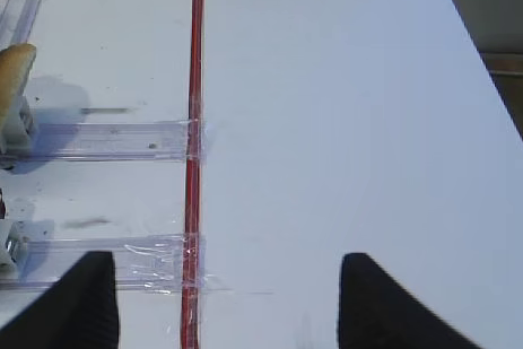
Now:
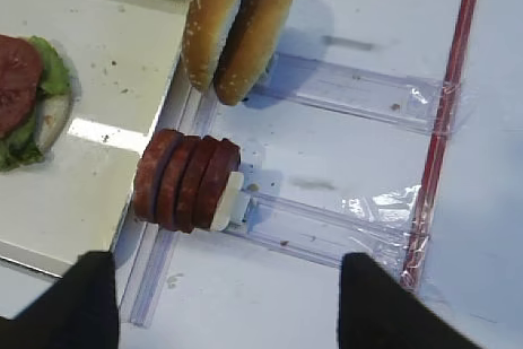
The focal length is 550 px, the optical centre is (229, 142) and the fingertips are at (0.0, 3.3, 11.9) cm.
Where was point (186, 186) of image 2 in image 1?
out of view
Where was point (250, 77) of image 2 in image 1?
[0, 110]
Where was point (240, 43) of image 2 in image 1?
out of view
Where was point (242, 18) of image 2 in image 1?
out of view
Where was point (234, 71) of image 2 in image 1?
out of view
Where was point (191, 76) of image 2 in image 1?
out of view
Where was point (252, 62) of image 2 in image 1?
[0, 94]
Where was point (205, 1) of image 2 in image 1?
out of view
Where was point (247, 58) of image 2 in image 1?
out of view
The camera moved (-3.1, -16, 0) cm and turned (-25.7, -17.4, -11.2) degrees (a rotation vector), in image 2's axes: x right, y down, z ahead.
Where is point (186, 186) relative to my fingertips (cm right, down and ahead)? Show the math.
Same point in image 1: out of view, so can't triangulate
Estimated depth ≈ 34.1 cm
Right of the camera = (x − centre x) × depth ÷ focal length = (186 − 229) × 34.1 ÷ 550 = -2.7 cm
Down from the camera = (y − centre y) × depth ÷ focal length = (186 − 142) × 34.1 ÷ 550 = 2.7 cm
Offset = (right, down, depth) − fingertips = (-2.7, 2.7, 34.1) − (0.0, 3.3, 11.9) = (-2.7, -0.6, 22.2) cm
Is that point where the fingertips would close? no
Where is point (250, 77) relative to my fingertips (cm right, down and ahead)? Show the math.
Same point in image 1: (0, 110)
Lens distortion: small
Corrected for the turn = (0, 110) rotated by (25.7, 17.4, 11.2) degrees = (198, -183)
Disparity in y = -183 − 77 = -260 px
Pixels from centre = -183 − 142 = -325 px
Depth = (focal length × move down − pixels from centre × move ahead) ÷ disparity = (550 × (-16) − (-325) × 0) ÷ (-260) = (-8800 − 0) ÷ (-260) = -8800 ÷ (-260) = 33.8 cm
Right of the camera = (x − centre x) × depth ÷ focal length = (250 − 229) × 33.8 ÷ 550 = 1.3 cm
Down from the camera = (y − centre y) × depth ÷ focal length = (77 − 142) × 33.8 ÷ 550 = -4.0 cm
Offset = (right, down, depth) − fingertips = (1.3, -4.0, 33.8) − (0.0, 3.3, 11.9) = (1.3, -7.3, 21.9) cm
Is that point where the fingertips would close? no
